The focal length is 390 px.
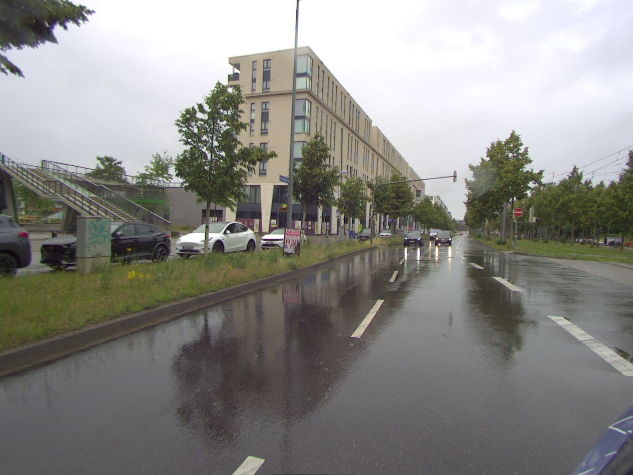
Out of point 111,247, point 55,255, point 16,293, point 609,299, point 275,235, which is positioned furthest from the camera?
point 275,235

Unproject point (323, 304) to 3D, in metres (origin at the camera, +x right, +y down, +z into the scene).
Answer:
(0.37, 3.45, 21.10)

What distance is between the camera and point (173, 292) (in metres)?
6.87

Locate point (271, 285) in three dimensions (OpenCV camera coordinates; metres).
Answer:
(-1.15, 1.18, 10.11)

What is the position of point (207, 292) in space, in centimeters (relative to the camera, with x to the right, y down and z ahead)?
(-208, 102, 747)

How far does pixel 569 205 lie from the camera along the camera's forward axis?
196ft

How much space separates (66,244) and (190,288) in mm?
5912

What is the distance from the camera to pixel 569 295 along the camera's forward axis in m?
9.17

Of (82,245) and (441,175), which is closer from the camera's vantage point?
(82,245)

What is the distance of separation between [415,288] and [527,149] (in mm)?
30526

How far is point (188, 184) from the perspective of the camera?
12.6m

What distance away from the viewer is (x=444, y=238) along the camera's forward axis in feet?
144

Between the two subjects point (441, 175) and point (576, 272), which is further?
point (441, 175)

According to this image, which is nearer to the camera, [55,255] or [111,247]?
[111,247]

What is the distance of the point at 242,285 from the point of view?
8.70 meters

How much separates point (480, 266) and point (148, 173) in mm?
46717

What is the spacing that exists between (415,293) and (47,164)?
48710mm

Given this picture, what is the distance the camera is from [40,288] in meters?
7.00

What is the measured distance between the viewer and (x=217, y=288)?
789cm

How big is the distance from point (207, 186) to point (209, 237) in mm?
4406

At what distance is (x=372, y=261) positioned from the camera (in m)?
35.2

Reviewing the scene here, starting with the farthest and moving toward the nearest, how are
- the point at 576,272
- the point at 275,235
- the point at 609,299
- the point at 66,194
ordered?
1. the point at 66,194
2. the point at 275,235
3. the point at 576,272
4. the point at 609,299

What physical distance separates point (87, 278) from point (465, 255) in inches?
812
